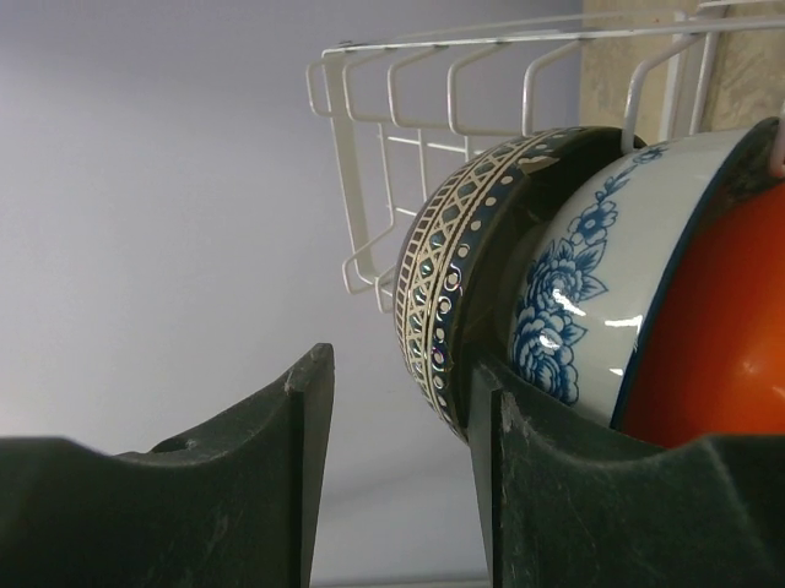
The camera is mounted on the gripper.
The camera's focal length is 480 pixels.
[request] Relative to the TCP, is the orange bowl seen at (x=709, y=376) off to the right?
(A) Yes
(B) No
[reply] (A)
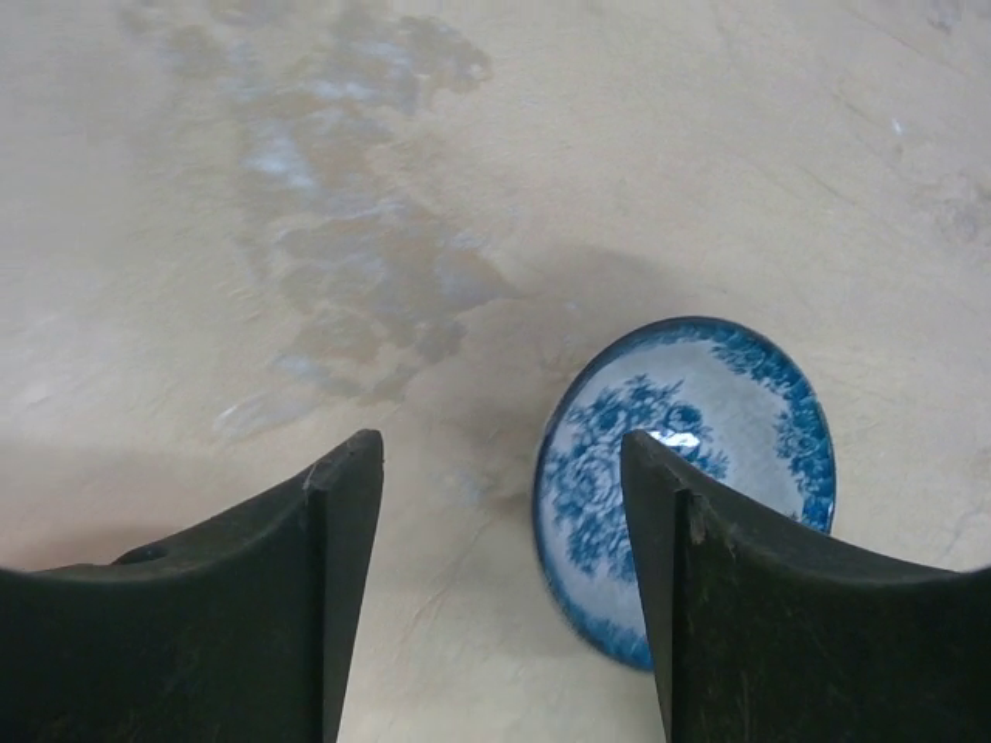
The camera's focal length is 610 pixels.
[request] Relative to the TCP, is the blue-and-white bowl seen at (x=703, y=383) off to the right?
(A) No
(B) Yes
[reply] (B)
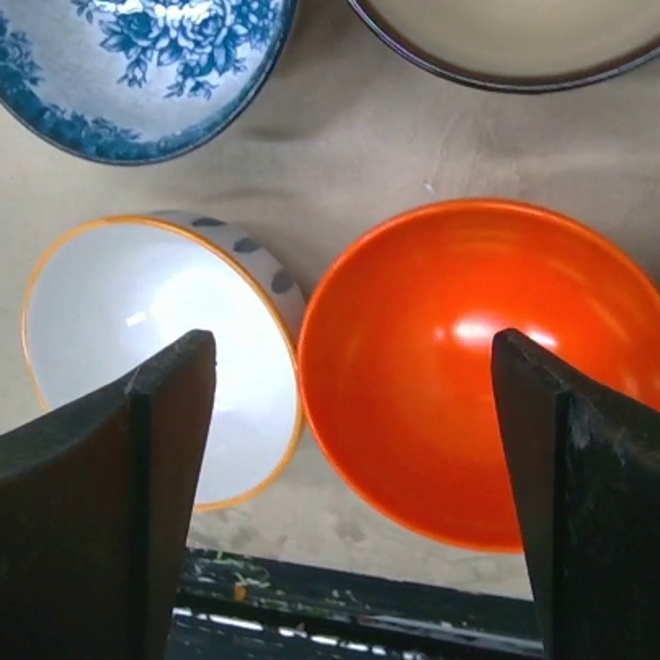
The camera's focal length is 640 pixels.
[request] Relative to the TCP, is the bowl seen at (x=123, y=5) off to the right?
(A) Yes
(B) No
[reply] (B)
